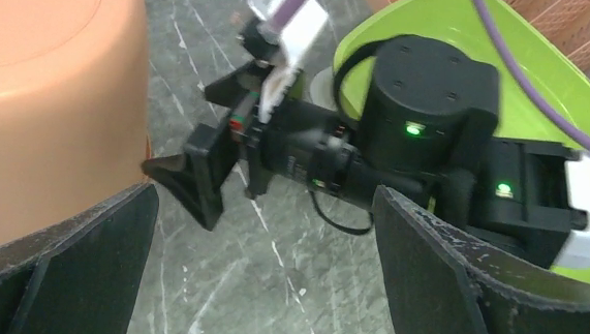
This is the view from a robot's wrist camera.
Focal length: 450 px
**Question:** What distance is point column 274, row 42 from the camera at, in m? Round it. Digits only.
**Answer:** 0.24

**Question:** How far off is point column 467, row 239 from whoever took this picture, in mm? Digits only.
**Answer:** 102

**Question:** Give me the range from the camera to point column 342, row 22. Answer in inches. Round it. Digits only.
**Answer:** 28

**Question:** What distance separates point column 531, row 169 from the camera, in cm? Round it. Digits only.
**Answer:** 28

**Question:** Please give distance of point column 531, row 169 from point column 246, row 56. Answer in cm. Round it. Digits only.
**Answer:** 43

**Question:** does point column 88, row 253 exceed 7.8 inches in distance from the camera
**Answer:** no

